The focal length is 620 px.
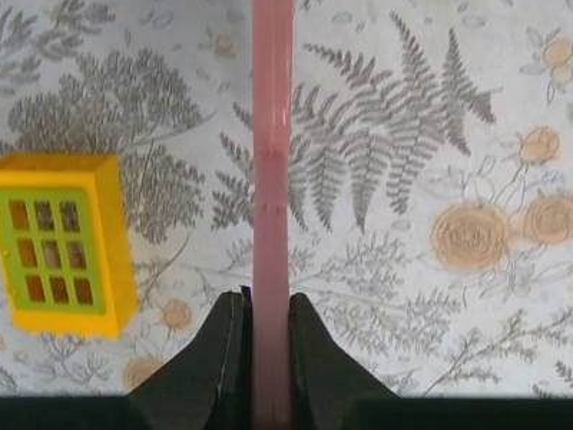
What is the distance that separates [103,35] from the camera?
1.019ft

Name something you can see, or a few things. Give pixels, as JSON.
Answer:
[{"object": "pink stick", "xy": [271, 129]}]

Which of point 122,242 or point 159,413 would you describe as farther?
point 122,242

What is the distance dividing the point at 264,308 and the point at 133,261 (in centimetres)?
25.4

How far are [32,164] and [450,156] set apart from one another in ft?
0.710

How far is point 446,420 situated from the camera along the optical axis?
3.3 centimetres

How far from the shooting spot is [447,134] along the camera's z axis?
0.304 meters

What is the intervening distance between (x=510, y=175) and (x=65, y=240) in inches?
9.06

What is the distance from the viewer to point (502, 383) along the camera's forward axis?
0.354 meters

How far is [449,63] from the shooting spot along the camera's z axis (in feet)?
0.957

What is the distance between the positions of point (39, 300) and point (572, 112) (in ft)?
0.958

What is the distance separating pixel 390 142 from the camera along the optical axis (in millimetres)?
310

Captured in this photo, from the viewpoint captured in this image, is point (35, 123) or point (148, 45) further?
point (35, 123)

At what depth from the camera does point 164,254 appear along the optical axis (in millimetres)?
354

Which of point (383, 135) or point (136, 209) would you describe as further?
point (136, 209)

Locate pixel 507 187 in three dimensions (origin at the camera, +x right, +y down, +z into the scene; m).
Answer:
(0.111, -0.014, 0.310)

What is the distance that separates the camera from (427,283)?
1.103ft

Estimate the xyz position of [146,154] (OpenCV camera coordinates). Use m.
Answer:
(-0.075, -0.033, 0.332)
